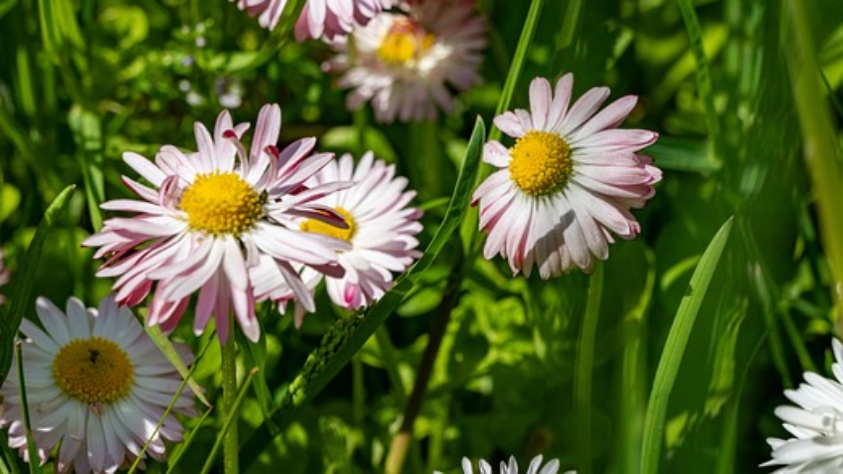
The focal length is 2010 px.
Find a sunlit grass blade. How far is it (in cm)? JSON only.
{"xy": [698, 57], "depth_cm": 26.0}
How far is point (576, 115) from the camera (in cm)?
23.5
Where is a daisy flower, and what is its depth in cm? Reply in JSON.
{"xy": [216, 225], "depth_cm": 21.9}
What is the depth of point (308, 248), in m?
0.218
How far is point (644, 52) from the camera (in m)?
0.323
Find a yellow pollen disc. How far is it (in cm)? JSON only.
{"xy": [220, 204], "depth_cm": 22.0}
